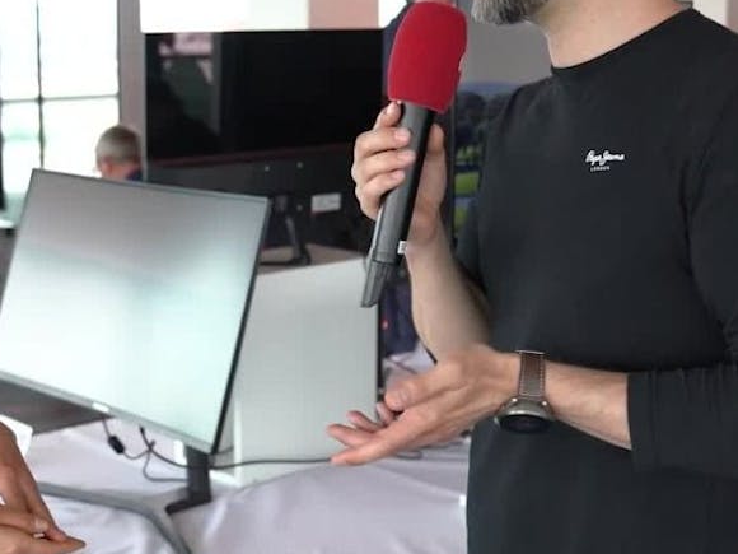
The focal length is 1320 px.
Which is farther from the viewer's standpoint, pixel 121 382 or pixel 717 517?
pixel 121 382

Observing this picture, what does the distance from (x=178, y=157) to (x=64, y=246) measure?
100cm

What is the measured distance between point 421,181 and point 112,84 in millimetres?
8389

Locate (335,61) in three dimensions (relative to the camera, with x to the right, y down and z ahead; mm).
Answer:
(-91, -567, 3475)

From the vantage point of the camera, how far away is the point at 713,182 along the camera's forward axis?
1110 millimetres

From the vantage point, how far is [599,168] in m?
1.20

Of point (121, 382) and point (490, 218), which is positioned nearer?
point (490, 218)

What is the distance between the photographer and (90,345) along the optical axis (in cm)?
193

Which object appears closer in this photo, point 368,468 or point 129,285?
point 129,285

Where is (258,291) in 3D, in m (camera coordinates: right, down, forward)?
(-0.17, 0.02, 2.02)

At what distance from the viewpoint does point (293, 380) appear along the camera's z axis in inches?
83.6

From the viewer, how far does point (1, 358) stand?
2051 millimetres

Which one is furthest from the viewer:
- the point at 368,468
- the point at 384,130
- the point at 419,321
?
the point at 368,468

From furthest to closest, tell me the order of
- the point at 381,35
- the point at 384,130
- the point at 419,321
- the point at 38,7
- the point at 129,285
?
the point at 38,7 → the point at 381,35 → the point at 129,285 → the point at 419,321 → the point at 384,130

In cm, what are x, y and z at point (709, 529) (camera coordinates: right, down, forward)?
(31, 23, 125)

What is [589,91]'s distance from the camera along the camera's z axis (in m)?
1.23

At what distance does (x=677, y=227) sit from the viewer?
3.79 feet

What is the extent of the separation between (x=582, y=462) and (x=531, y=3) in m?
0.44

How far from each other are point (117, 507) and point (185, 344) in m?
0.37

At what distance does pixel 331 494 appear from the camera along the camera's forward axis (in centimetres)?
213

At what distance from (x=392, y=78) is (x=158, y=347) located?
2.32 feet

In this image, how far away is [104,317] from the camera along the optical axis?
192cm

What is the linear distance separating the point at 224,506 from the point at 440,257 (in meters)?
0.83
